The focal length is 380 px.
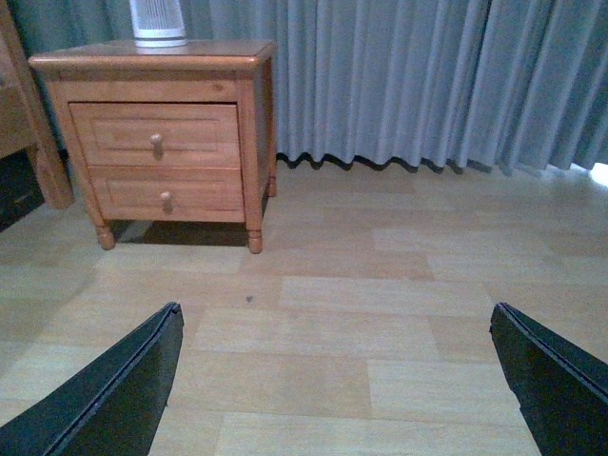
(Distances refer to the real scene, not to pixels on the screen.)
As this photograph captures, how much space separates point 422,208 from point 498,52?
1.698ft

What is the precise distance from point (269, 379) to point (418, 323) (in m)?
0.35

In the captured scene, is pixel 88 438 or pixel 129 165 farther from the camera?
pixel 129 165

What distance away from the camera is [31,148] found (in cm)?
114.9

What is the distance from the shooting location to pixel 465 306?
875 millimetres

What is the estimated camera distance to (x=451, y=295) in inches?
35.62

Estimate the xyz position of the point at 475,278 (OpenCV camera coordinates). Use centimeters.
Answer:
(43.6, 12.9, 96.0)

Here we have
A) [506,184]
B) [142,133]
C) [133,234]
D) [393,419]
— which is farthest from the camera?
[506,184]

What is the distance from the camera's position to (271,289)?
92.7 centimetres

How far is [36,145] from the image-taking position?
115.0cm

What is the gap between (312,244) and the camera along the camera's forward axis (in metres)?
1.11

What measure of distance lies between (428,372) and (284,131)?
0.89 metres

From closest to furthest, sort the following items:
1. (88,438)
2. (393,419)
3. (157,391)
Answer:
(88,438) < (157,391) < (393,419)

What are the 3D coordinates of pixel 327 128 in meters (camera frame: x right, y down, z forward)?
(0.080, -0.332, 1.275)

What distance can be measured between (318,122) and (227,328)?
769 mm

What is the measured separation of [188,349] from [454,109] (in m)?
1.07

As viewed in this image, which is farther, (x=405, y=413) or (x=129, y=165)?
(x=129, y=165)

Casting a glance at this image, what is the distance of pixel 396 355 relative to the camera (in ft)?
2.46

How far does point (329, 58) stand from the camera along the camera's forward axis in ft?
3.85

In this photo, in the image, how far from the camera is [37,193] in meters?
1.26

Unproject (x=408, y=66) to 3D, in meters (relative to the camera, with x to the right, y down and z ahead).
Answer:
(0.328, -0.507, 1.185)

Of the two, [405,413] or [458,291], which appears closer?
[405,413]

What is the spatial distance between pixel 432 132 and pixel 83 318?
1.16 m
